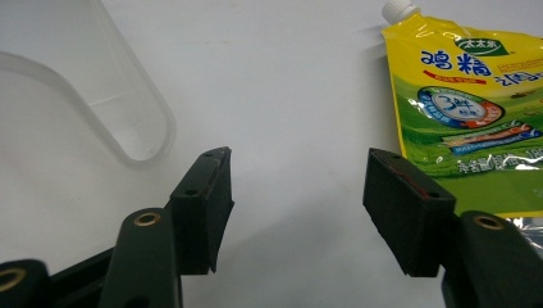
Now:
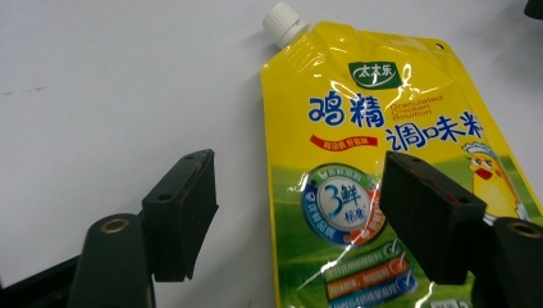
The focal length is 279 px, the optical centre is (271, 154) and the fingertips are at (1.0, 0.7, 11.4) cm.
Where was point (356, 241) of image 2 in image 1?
[472, 126]
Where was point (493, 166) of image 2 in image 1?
out of view
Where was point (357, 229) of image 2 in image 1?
[472, 120]
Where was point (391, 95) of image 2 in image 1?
[497, 60]
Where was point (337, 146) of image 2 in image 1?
[447, 79]
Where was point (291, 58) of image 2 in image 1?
[405, 27]
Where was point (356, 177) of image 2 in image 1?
[467, 96]
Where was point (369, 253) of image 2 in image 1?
[486, 129]
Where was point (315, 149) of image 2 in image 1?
[427, 77]
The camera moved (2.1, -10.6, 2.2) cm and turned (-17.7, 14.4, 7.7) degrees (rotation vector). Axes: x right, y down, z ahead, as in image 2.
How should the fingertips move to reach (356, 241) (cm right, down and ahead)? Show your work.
Same point in image 1: (472, 126)
Lens distortion: small
Without the rotation = (472, 126) rotated by (17.7, -14.4, -7.7) degrees = (382, 21)
Disparity in y = 21 − 241 = -220 px
Pixels from centre = 21 − 154 = -133 px
Depth = (focal length × move down − pixels from centre × move ahead) / disparity = (279 × (-10.6) − (-133) × 2.2) / (-220) = (-2957.4 − (-292.6)) / (-220) = -2664.8 / (-220) = 12.1 cm
Right of the camera = (x − centre x) × depth / focal length = (356 − 271) × 12.1 / 279 = 3.7 cm
Down from the camera = (y − centre y) × depth / focal length = (241 − 154) × 12.1 / 279 = 3.8 cm
From the fingertips = (right, down, depth) − fingertips = (3.7, 3.8, 12.1) − (1.0, 0.7, 11.4) = (2.7, 3.1, 0.7) cm
Would closing now pinch that exact spot? no
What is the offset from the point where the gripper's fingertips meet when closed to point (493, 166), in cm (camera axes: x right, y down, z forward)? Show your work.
Same point in image 1: out of view, so can't triangulate
Depth by eye ≈ 13.4 cm
Right of the camera = (x − centre x) × depth / focal length = (493 − 271) × 13.4 / 279 = 10.7 cm
Down from the camera = (y − centre y) × depth / focal length = (166 − 154) × 13.4 / 279 = 0.6 cm
From the fingertips = (right, down, depth) − fingertips = (10.7, 0.6, 13.4) − (1.0, 0.7, 11.4) = (9.7, -0.1, 2.0) cm
Would closing now pinch that exact spot? no
